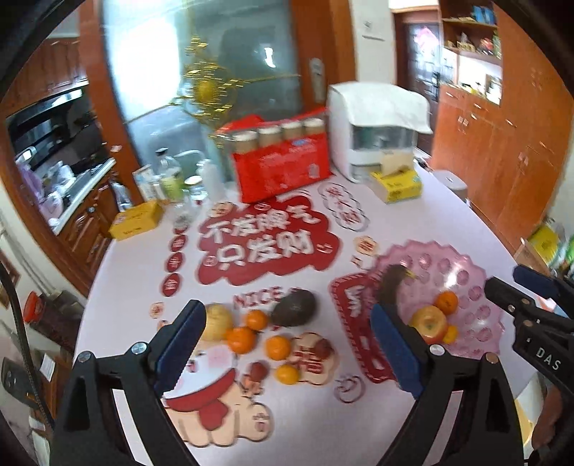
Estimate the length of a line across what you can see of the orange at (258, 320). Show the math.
Physical size: about 3.8 cm
Opposite edges: (245, 314), (267, 325)
Apparent size = sqrt((267 - 245)^2 + (325 - 314)^2) = 25 px
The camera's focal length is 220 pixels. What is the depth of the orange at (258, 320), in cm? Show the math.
Distance from the camera = focal length * physical size / apparent size = 220 * 3.8 / 25 = 33.4 cm
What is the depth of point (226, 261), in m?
0.467
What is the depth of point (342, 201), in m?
0.571
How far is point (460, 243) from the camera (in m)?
0.417
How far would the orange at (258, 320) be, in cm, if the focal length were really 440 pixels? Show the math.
Distance from the camera = focal length * physical size / apparent size = 440 * 3.8 / 25 = 66.9 cm
